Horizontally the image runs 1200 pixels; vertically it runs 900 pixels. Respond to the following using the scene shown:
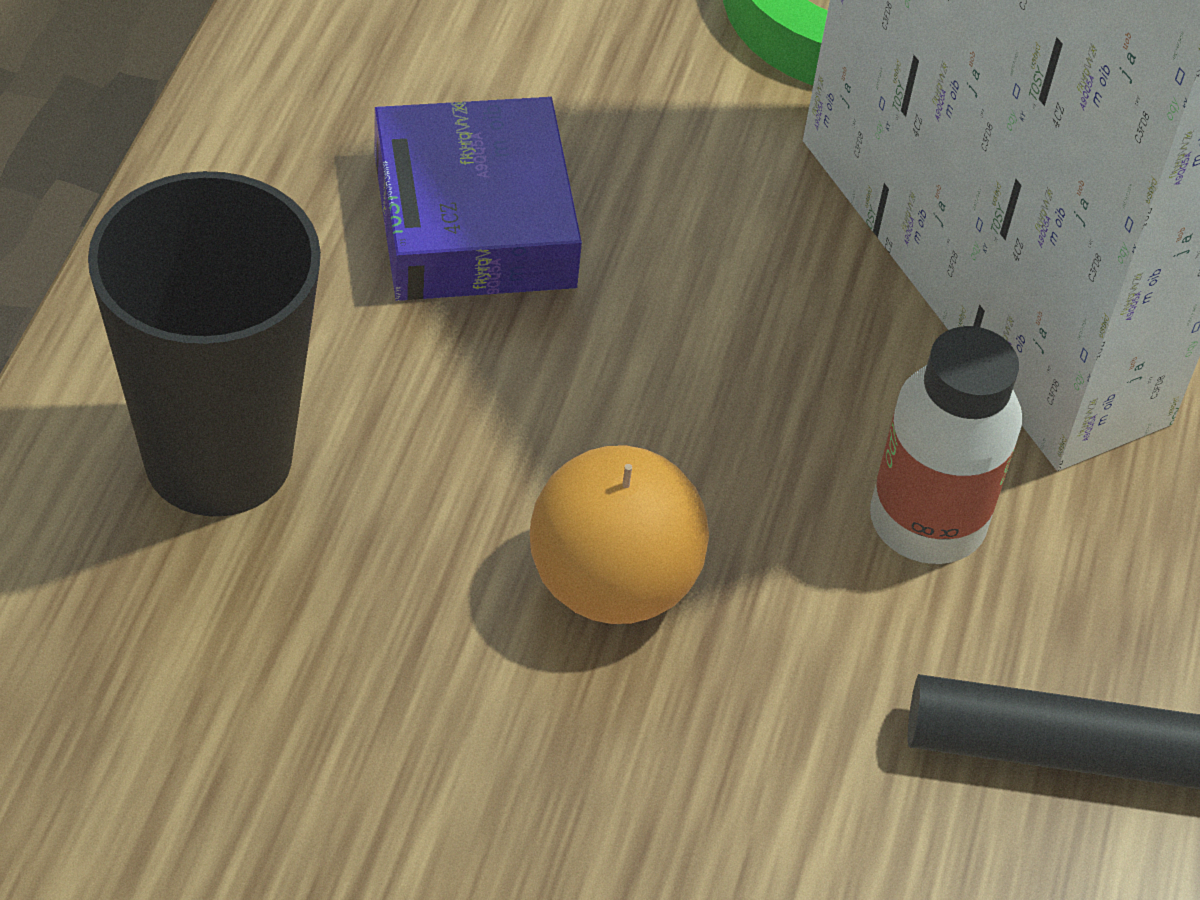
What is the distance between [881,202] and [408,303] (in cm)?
18.7

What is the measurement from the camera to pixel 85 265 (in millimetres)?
990

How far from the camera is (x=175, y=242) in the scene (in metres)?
0.892

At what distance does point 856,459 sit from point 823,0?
0.804 feet

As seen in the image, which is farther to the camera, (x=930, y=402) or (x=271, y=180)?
(x=271, y=180)

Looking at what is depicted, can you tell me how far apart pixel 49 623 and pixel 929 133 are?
0.362 m

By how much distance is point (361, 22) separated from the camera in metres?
1.082

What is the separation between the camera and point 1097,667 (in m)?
0.913

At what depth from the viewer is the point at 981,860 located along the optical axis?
2.829ft

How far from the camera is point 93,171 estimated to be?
2.263 meters

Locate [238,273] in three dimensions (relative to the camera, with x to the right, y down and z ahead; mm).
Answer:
(-125, -61, 905)

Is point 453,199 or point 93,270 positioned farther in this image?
point 453,199

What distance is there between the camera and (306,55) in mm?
1068

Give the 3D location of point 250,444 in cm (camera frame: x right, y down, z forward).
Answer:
(-11.9, -0.2, 89.0)

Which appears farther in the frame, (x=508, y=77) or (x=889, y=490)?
(x=508, y=77)

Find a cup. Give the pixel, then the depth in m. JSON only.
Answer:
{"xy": [209, 285], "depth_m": 0.910}

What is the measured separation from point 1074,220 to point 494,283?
8.82 inches

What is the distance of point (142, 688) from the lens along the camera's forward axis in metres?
0.879
